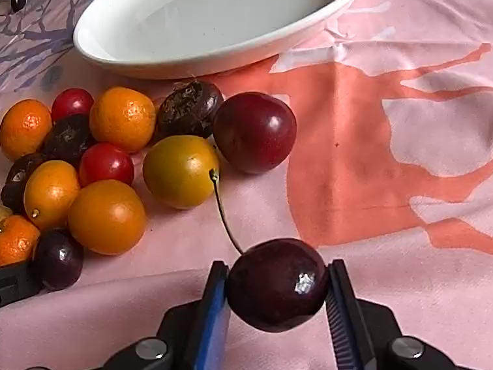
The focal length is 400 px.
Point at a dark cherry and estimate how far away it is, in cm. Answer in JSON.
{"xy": [277, 286], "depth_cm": 10.6}
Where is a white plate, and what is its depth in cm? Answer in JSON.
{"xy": [222, 2], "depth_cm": 32.8}
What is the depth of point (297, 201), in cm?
18.9
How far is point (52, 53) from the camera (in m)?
0.355
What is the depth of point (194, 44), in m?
0.290
